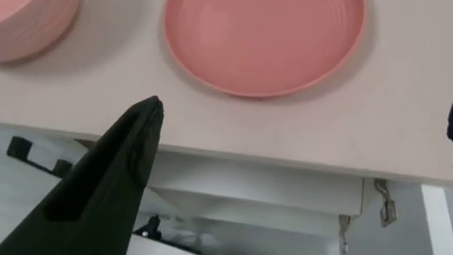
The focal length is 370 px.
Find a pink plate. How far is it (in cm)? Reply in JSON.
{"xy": [265, 14], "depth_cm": 32.9}
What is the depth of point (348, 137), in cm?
27.9
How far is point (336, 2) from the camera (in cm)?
32.7
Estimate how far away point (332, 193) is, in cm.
61.1
